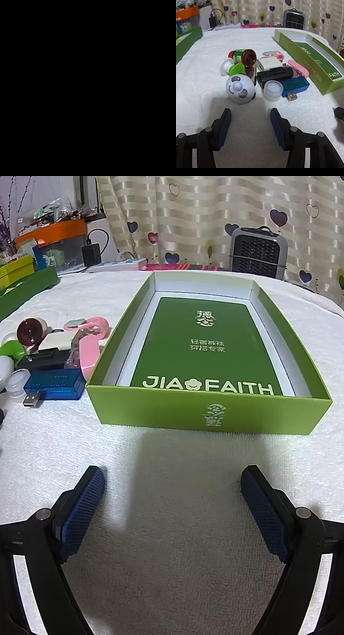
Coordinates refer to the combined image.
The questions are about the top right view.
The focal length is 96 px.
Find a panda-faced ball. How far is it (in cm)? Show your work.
Location: (240, 88)
Edge pixels: (233, 75), (247, 102)
Size in pixels = sqrt((247 - 233)^2 + (102 - 75)^2) = 30 px
True size: about 4.3 cm
Distance = focal length * true size / size in pixels = 96 * 4.3 / 30 = 13.8 cm
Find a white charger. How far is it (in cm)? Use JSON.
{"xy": [268, 64], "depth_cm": 16.4}
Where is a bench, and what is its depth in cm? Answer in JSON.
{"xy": [191, 98], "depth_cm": 13.6}
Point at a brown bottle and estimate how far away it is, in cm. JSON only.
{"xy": [243, 57], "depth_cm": 15.1}
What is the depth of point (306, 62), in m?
0.165
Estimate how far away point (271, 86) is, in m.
0.130
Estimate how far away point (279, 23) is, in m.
0.605
